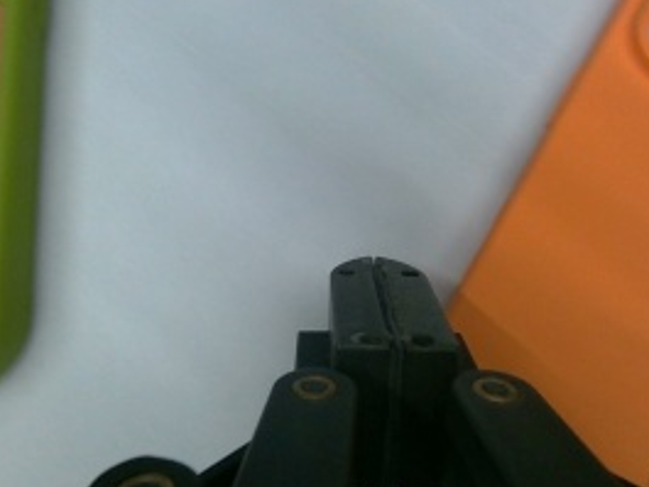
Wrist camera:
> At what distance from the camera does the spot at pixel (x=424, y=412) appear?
7 cm, roughly.
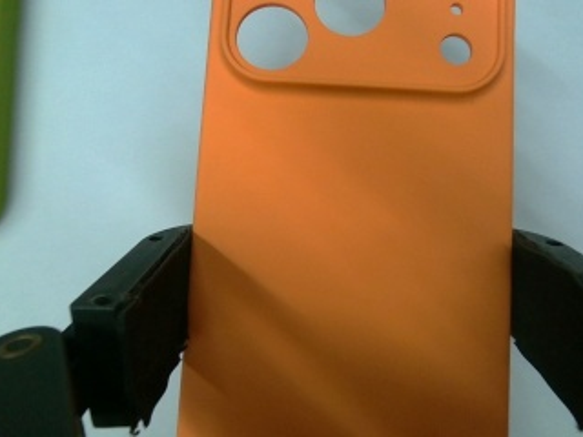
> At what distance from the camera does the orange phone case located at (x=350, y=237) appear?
8 cm, roughly.
